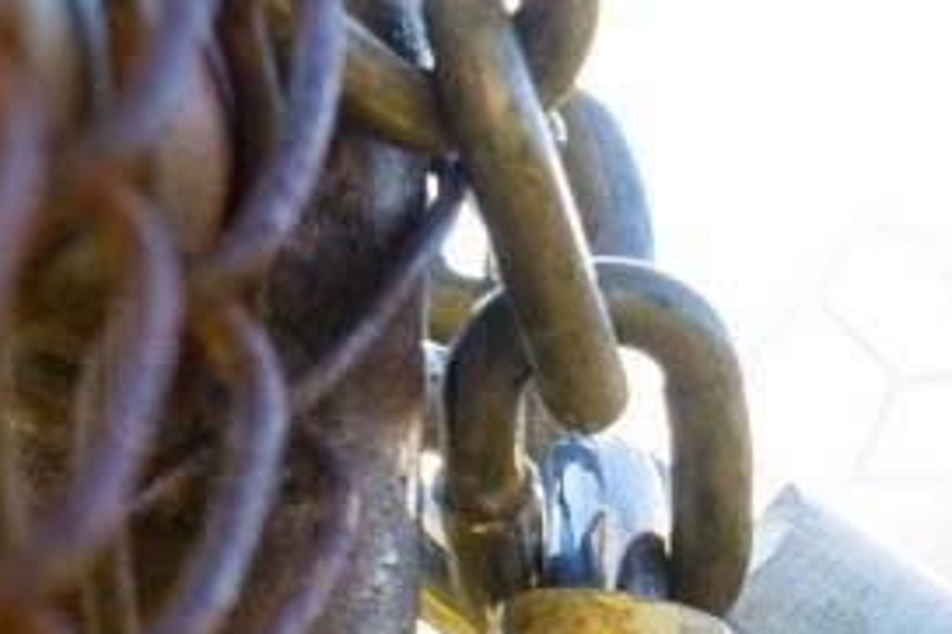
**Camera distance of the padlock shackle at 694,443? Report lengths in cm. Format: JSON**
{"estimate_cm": 34.1}

